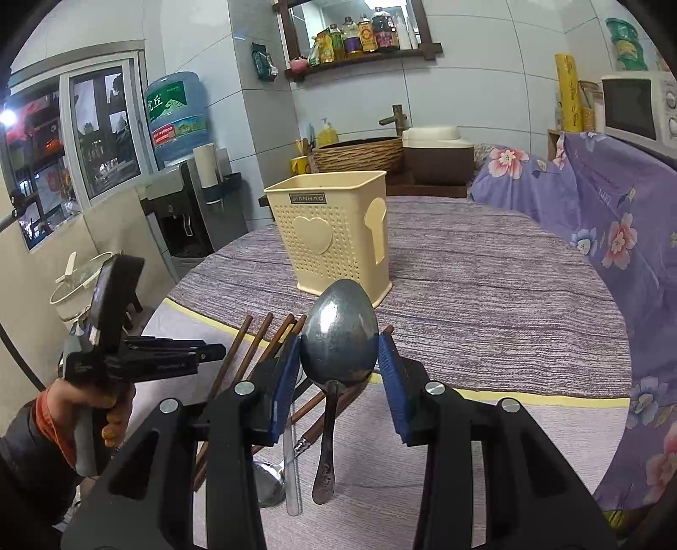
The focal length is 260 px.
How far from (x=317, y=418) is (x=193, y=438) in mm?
169

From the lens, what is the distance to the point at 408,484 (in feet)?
0.456

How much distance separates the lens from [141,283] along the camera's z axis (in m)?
0.951

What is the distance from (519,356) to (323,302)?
217 millimetres

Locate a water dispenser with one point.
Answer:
(183, 202)

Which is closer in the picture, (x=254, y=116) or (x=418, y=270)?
(x=418, y=270)

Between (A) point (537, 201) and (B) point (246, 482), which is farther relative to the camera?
(A) point (537, 201)

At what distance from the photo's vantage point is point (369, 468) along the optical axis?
0.157 m

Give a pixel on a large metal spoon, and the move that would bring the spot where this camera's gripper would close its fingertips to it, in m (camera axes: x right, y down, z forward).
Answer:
(338,334), offset (-0.001, -0.009, -0.014)

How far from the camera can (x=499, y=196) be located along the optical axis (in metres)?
0.652

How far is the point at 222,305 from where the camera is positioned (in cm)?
38.6

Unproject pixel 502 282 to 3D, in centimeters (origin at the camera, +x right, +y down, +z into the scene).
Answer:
(22.2, 1.3, 30.5)

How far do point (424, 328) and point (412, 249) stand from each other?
0.603 feet

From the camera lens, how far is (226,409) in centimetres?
6.4

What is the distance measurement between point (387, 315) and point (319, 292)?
0.107 m

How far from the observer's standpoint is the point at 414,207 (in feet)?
1.941

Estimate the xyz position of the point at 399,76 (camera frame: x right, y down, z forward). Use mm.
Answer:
(278, -913, 933)

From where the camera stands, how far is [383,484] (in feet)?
0.470

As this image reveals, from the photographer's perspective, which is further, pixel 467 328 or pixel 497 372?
pixel 467 328
